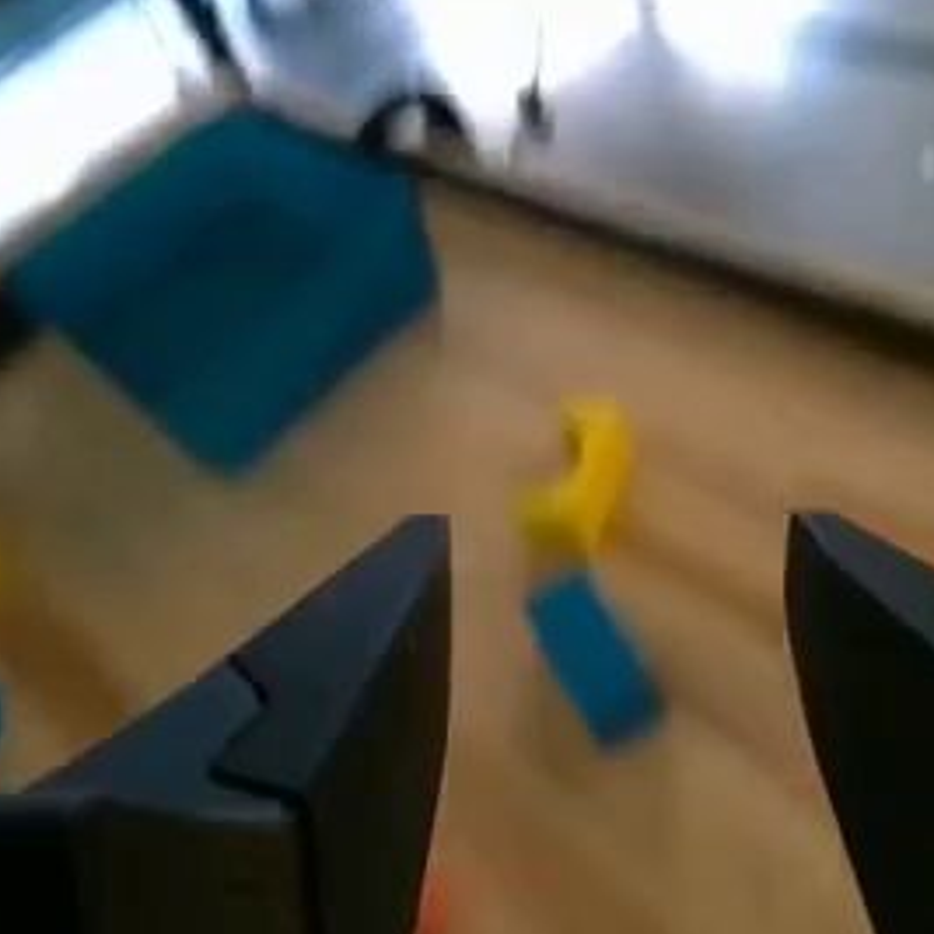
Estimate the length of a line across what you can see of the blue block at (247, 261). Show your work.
Actual size: about 20.1 cm
Endpoints: (113, 382), (361, 160)
Apparent size = sqrt((361 - 113)^2 + (382 - 160)^2) = 333 px
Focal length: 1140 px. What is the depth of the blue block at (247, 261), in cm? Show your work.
Depth = focal length * actual size / apparent size = 1140 * 20.1 / 333 = 68.8 cm
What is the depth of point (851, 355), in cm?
51.5
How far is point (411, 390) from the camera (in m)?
0.592
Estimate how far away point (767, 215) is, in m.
1.930
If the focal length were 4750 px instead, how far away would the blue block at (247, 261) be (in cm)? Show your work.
Depth = focal length * actual size / apparent size = 4750 * 20.1 / 333 = 286.7 cm
